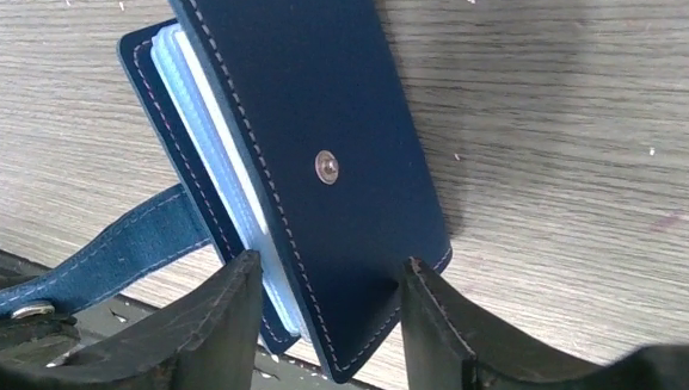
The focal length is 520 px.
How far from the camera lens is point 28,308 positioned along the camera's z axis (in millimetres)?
124

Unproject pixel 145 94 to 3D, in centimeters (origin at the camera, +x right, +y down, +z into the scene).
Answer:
(-5.2, -2.6, 13.4)

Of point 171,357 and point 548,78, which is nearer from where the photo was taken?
point 171,357

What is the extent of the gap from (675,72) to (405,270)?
0.287ft

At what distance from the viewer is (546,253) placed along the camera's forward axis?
174 millimetres

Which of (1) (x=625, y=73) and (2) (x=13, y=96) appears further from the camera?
(2) (x=13, y=96)

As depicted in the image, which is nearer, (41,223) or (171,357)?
(171,357)

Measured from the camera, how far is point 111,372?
0.06m

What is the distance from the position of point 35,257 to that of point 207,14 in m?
0.33

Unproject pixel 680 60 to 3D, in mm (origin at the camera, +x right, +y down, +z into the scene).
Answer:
(86, -35, 133)

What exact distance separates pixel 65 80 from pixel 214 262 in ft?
0.39

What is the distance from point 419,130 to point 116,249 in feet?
0.34

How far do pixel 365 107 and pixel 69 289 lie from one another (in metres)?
0.09

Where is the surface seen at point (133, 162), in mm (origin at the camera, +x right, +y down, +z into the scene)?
(-107, -16, 260)

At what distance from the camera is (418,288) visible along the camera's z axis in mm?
114

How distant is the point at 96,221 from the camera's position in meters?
0.30

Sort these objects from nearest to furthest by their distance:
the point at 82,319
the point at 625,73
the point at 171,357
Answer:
1. the point at 171,357
2. the point at 625,73
3. the point at 82,319

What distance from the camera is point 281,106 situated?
0.12 metres

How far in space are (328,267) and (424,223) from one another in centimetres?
4.8

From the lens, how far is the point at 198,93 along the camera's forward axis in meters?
0.12

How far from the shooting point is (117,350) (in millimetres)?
78

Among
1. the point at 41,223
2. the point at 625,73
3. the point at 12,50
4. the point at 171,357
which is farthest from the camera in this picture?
the point at 41,223

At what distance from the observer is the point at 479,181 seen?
17.5cm
